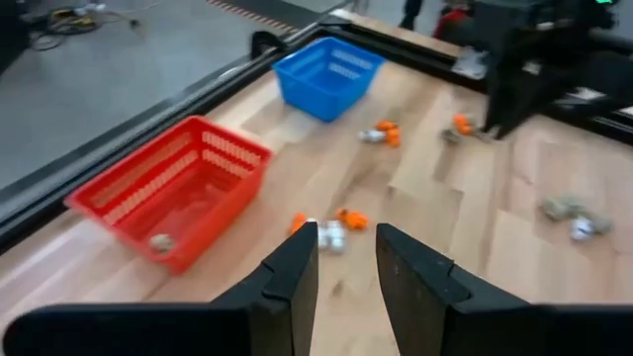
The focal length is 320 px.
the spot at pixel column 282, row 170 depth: 39.7 cm
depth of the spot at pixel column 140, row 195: 32.7 cm
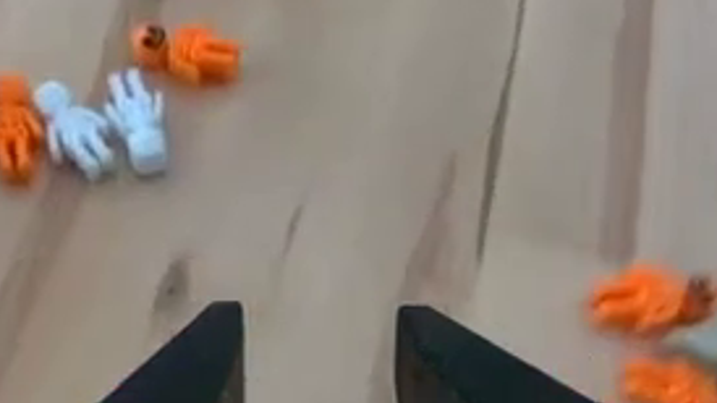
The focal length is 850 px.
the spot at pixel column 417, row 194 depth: 26.4 cm
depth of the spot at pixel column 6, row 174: 24.4 cm
